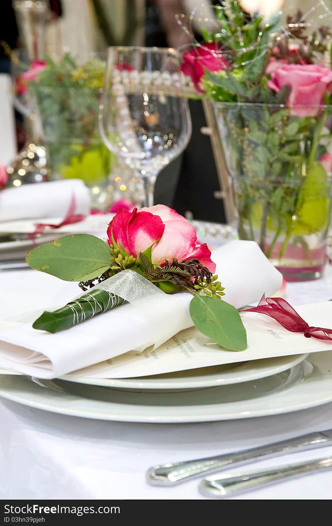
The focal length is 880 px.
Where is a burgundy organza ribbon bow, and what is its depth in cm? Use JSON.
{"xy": [64, 221], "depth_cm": 88.5}
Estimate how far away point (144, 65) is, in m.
0.894
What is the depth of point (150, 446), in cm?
53.8
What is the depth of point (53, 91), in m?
1.231
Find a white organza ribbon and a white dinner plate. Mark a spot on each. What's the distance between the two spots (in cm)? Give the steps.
White organza ribbon: at (150, 306), depth: about 57.8 cm
White dinner plate: at (200, 375), depth: about 55.6 cm
Difference across the image: about 5.3 cm
Depth difference = 57.8 - 55.6 = 2.2 cm
Total distance = sqrt(difference across the image^2 + depth difference^2) = sqrt(5.3^2 + 2.2^2) = 5.7 cm
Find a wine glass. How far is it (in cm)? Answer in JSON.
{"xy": [145, 110], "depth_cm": 89.9}
